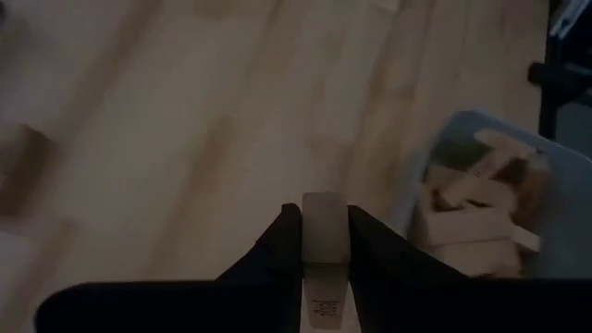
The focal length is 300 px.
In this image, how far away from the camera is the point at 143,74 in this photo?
0.304m

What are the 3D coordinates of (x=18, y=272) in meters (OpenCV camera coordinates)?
(-0.228, 0.084, 0.242)

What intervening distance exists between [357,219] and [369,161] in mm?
222

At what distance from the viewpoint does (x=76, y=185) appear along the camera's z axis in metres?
0.266

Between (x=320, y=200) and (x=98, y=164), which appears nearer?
(x=320, y=200)

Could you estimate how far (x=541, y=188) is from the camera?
247mm

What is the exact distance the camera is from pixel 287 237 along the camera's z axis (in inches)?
3.05

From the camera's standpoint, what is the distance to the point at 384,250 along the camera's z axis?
2.77 inches

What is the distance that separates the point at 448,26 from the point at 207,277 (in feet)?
1.293

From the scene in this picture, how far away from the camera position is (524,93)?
0.352 meters

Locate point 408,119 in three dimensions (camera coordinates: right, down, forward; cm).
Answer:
(11.9, -5.4, 32.4)

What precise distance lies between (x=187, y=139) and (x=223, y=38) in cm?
12.3

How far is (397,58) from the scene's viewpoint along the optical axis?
1.133 ft

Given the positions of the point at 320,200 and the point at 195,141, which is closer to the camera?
the point at 320,200

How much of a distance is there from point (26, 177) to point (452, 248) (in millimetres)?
364

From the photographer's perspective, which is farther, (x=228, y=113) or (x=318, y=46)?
(x=318, y=46)

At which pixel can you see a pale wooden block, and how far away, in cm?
(323,235), 8.7 cm

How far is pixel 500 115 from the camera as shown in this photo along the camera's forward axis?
1.114ft
